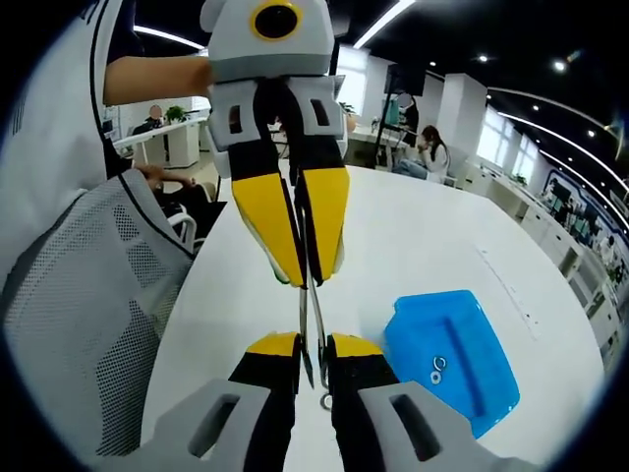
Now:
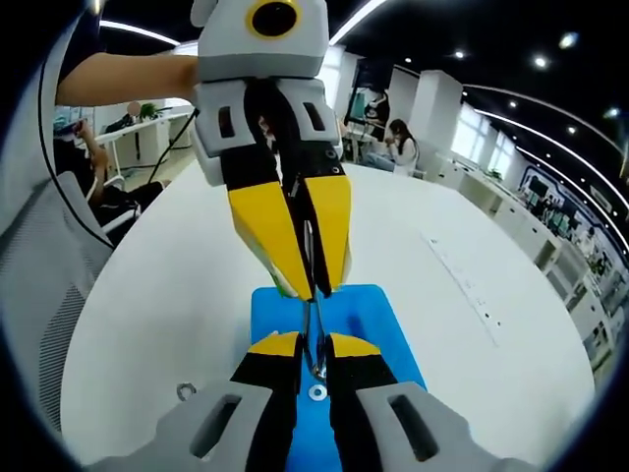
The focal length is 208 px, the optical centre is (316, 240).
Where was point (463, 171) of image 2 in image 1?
[490, 177]
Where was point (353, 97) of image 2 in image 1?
[387, 104]
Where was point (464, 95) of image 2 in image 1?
[488, 99]
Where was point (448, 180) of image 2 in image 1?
[476, 186]
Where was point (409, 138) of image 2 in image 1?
[440, 144]
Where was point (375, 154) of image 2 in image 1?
[409, 161]
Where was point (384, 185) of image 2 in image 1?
[435, 197]
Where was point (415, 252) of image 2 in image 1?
[473, 262]
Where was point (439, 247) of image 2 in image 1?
[489, 257]
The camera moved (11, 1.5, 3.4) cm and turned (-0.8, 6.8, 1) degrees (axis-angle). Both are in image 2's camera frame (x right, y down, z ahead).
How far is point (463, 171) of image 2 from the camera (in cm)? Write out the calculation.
Same point in image 1: (490, 177)
Lens distortion: too large to triangulate
Estimated depth ≈ 230.1 cm
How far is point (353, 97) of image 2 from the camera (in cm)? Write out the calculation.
Same point in image 1: (387, 104)
Lens distortion: too large to triangulate
Estimated depth ≈ 154.2 cm
